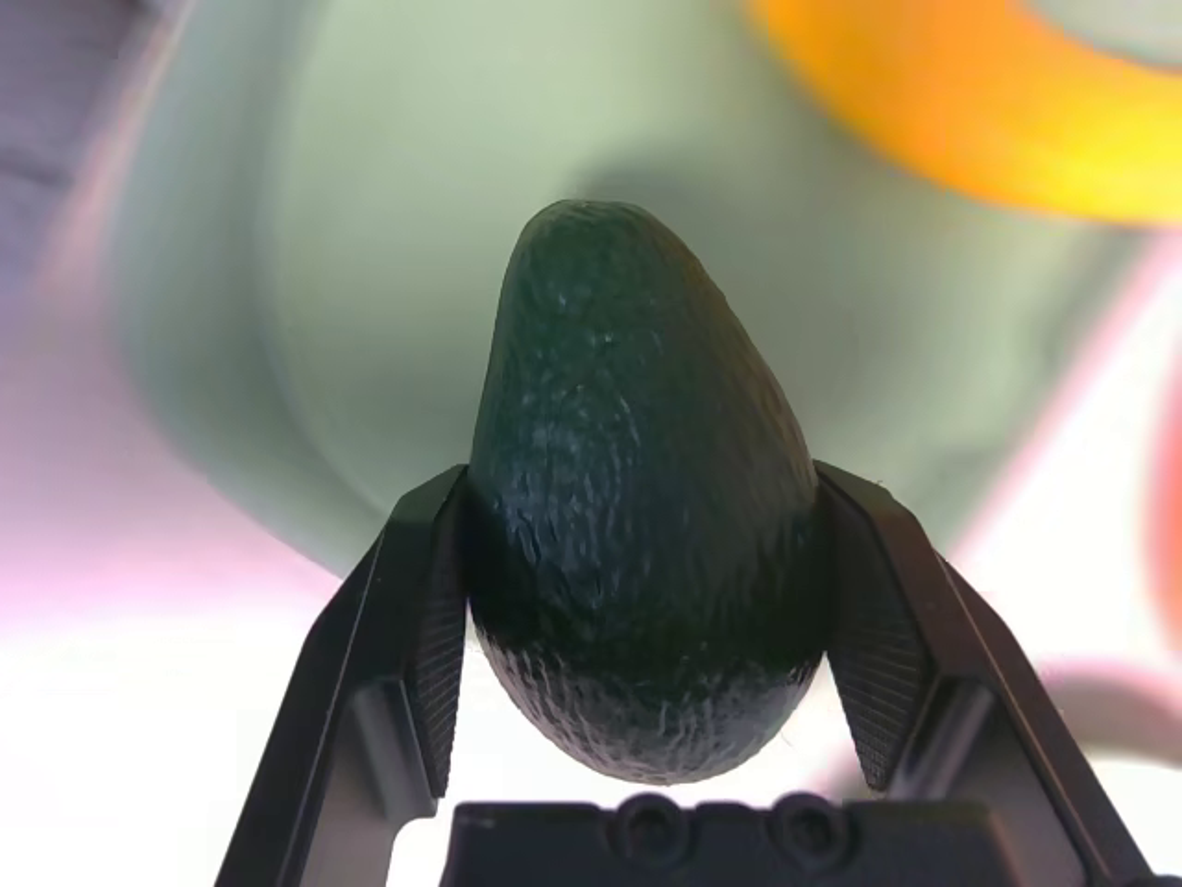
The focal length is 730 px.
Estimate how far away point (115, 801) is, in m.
0.18
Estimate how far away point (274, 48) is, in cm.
14.2
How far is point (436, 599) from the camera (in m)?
0.10
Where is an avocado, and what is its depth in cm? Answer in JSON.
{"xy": [647, 549], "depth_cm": 9.4}
